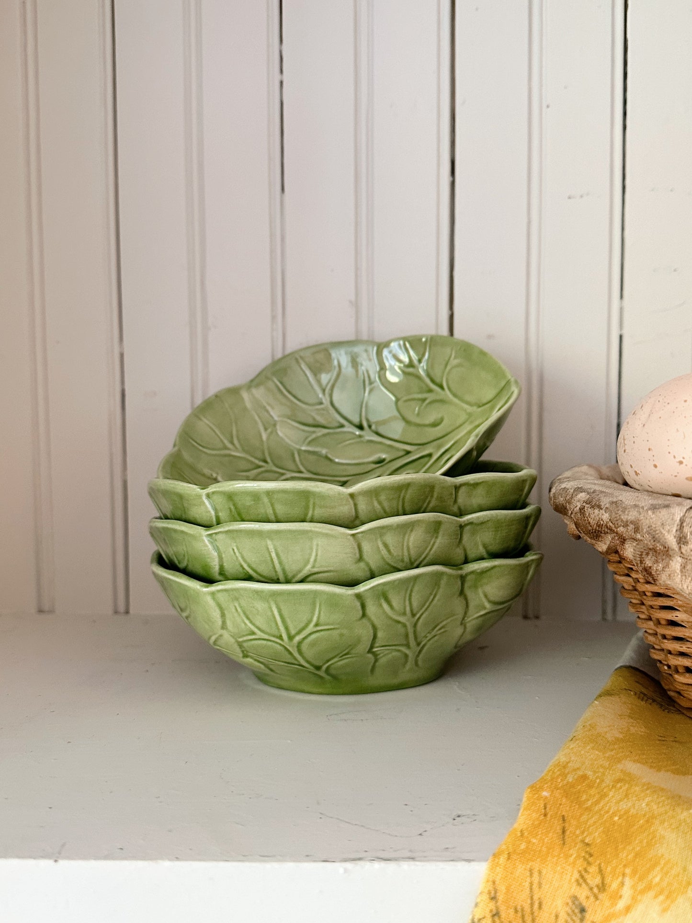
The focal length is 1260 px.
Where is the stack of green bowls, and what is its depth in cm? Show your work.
Pixel: (346, 513)
Endpoints: (169, 599), (517, 394)
Apparent size = √((517 - 169)² + (599 - 394)²) = 404 px
Real size ≈ 16.9 cm
Distance from the camera = focal length × real size / apparent size = 1260 × 16.9 / 404 = 52.7 cm
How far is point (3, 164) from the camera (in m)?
0.675
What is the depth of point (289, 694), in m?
0.547
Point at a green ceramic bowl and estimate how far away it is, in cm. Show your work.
Pixel: (351, 623)
Endpoints: (196, 629), (511, 604)
Apparent size = √((511 - 196)² + (629 - 604)²) = 316 px
Real size ≈ 12.9 cm
Distance from the camera = focal length × real size / apparent size = 1260 × 12.9 / 316 = 51.4 cm
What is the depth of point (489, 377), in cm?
62.9
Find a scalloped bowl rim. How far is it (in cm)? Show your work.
Pixel: (339, 587)
Endpoints: (153, 570), (540, 559)
Apparent size = √((540 - 153)² + (570 - 559)²) = 387 px
Real size ≈ 15.7 cm
Distance from the camera = focal length × real size / apparent size = 1260 × 15.7 / 387 = 51.1 cm
